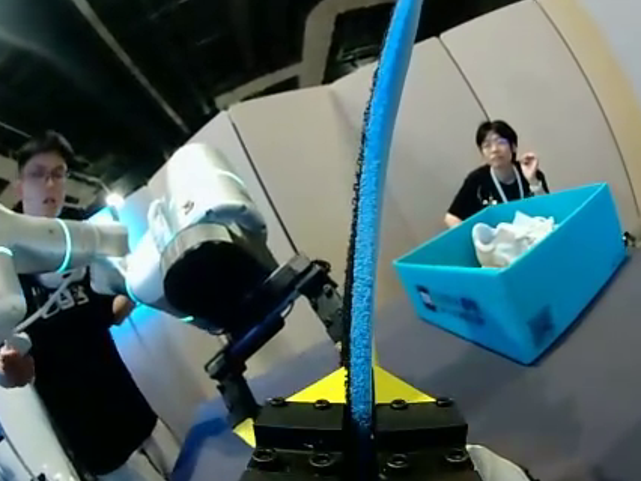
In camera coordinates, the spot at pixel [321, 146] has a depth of 1.8m.
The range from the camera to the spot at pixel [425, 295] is 0.6m.
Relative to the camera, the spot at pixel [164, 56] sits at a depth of 3.8m.
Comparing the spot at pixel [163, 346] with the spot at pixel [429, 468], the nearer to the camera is the spot at pixel [429, 468].
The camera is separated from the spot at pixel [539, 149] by 1.6m.
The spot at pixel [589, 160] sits 1.5m from the camera.
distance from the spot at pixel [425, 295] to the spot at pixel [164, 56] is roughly 5.0m
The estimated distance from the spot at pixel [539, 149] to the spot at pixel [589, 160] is 0.4m.
